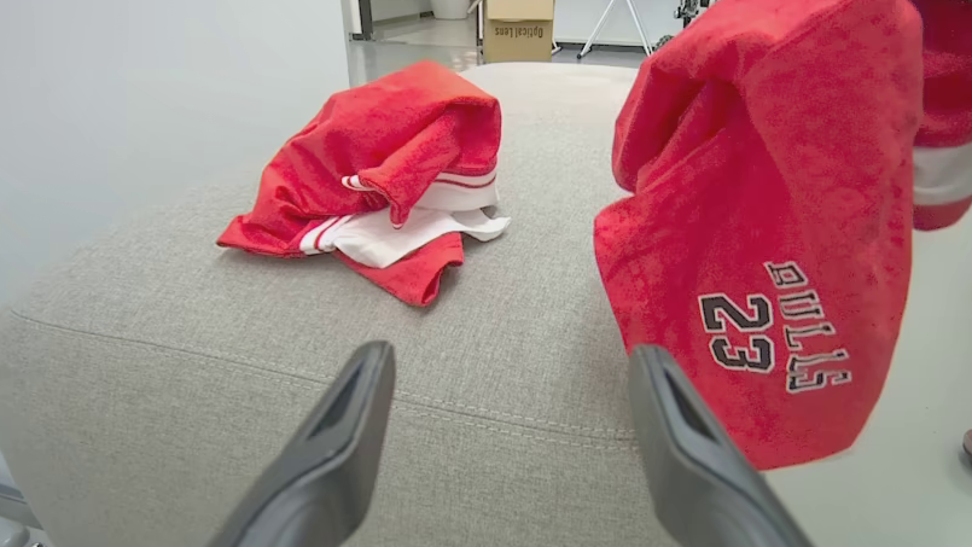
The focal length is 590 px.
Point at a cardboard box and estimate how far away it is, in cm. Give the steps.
Position in the image: (517, 24)
Endpoints: (483, 28), (553, 28)
Size in pixels = 553 - 483 = 70 px
True size ≈ 37.6 cm
Depth = focal length · true size / size in pixels = 590 · 37.6 / 70 = 316.9 cm
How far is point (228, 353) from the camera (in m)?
0.349
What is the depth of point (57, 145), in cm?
67.1
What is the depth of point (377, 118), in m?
0.359
